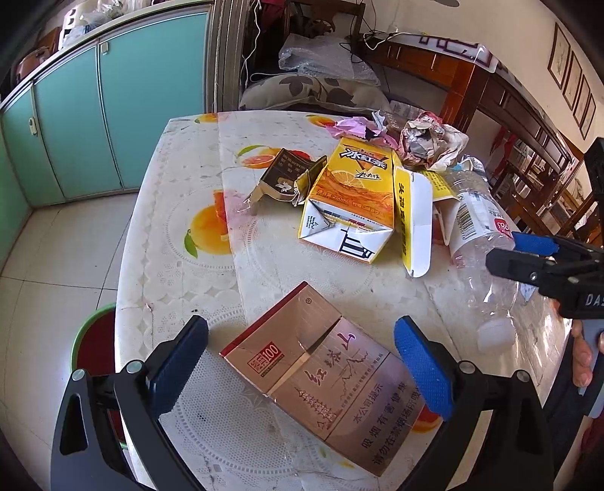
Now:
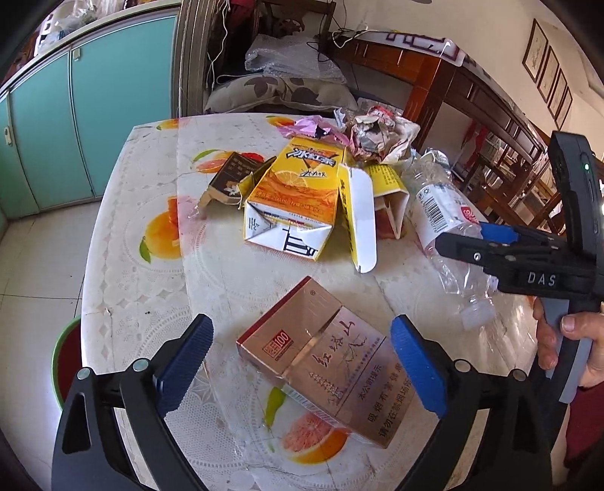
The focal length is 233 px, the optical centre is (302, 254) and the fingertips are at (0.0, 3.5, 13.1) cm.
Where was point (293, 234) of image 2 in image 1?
[351, 235]
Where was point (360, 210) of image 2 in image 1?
[419, 215]
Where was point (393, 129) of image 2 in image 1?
[442, 137]
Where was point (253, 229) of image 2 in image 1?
[310, 228]
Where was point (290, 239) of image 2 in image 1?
[347, 240]
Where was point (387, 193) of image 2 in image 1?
[440, 200]
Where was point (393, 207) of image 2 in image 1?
[443, 214]
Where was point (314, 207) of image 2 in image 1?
[374, 209]
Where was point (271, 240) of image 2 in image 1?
[328, 239]
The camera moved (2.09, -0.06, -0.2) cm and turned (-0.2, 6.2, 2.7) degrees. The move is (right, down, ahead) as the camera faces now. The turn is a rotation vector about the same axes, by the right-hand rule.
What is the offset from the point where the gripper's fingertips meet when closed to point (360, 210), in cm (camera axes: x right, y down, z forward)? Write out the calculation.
Match in image 1: (419, 215)
Lens distortion: too large to triangulate
Depth ≈ 13.6 cm
Right of the camera ≈ 3.5 cm
Down from the camera ≈ -2.7 cm
Offset = (right, down, depth) − fingertips = (3.5, -2.7, 13.6) − (0.0, 3.5, 13.1) = (3.5, -6.2, 0.5) cm
If I closed now, would that point be between the fingertips? no
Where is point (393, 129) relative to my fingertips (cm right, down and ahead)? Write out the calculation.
Match in image 1: (442, 137)
Lens distortion: too large to triangulate
Depth ≈ 17.6 cm
Right of the camera ≈ 8.2 cm
Down from the camera ≈ -11.2 cm
Offset = (right, down, depth) − fingertips = (8.2, -11.2, 17.6) − (0.0, 3.5, 13.1) = (8.2, -14.7, 4.5) cm
If I closed now, would that point be between the fingertips? no
